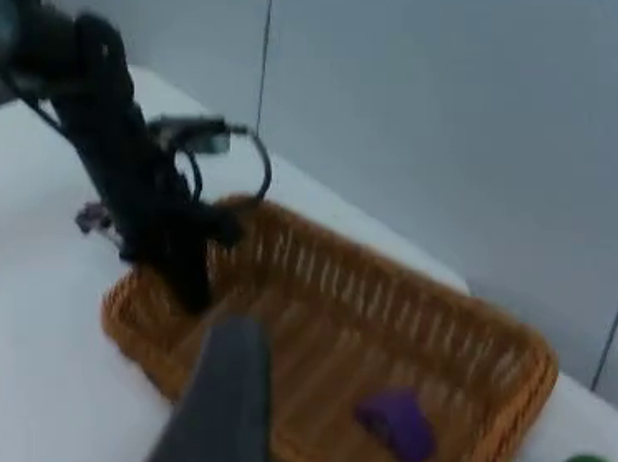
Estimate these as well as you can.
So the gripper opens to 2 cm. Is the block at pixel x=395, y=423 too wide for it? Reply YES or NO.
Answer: YES.
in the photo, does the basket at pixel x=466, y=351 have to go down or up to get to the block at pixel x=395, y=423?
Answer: Down.
